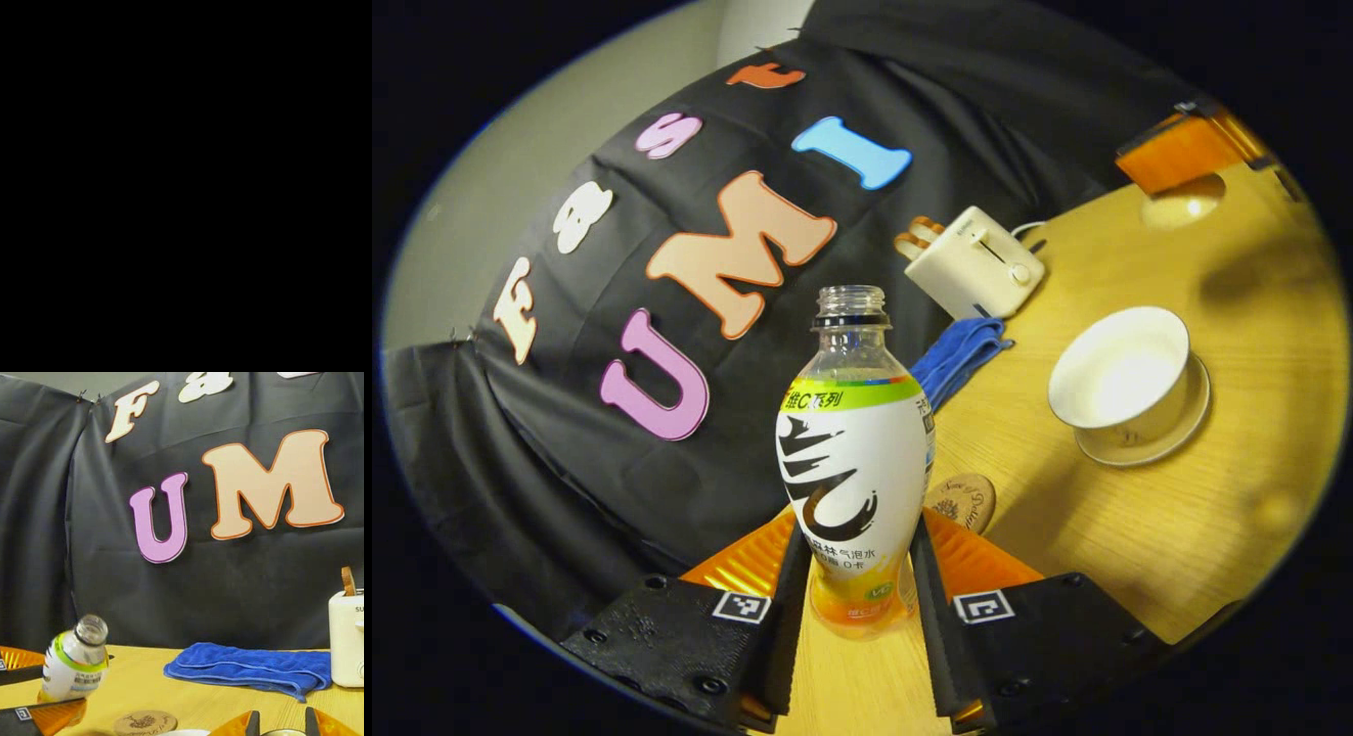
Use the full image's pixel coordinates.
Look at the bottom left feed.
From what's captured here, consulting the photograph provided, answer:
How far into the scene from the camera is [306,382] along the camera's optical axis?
768mm

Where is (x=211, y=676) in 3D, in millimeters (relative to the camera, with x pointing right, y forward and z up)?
(43, 489, -255)

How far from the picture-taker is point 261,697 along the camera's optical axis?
0.393 m

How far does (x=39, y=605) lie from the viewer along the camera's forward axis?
1131 millimetres

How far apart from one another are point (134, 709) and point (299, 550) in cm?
58.1

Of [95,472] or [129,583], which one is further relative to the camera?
[95,472]

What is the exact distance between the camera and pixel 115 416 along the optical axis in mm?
1373

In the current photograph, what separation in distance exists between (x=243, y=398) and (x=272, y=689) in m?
1.022

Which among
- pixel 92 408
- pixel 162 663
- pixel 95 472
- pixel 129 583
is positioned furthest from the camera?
pixel 92 408

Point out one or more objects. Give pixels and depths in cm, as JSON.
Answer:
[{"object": "blue towel", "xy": [248, 668], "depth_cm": 47.5}]

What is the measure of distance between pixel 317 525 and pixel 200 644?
17.78 inches

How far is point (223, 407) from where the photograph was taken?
3.060 ft

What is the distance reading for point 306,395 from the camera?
0.757m

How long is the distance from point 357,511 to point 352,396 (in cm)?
45.6

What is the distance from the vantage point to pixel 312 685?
0.373m

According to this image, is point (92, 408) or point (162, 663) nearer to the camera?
point (162, 663)

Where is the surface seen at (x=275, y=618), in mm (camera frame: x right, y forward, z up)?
(253, 742, -202)

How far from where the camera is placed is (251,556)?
2.582 feet
